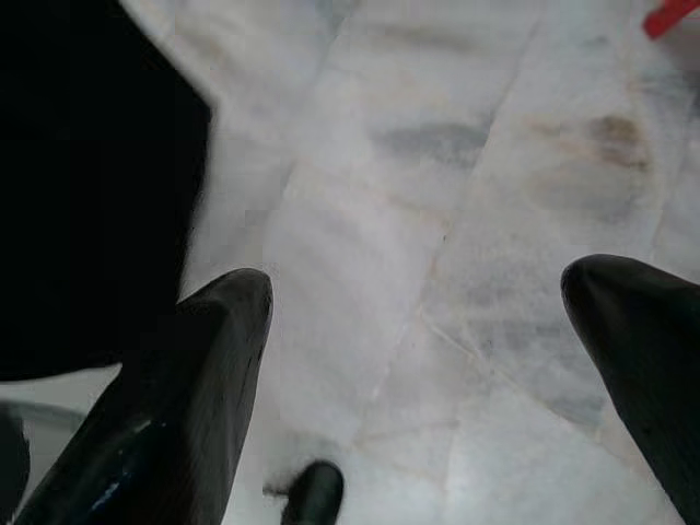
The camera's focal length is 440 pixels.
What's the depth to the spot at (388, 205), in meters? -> 0.708 meters
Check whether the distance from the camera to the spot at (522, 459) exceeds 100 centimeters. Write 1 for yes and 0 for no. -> 0
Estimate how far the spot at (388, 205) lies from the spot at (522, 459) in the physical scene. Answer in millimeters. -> 431 millimeters
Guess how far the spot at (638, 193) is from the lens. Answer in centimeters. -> 75.3 centimeters
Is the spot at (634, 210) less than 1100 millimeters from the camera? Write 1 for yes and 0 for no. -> 1
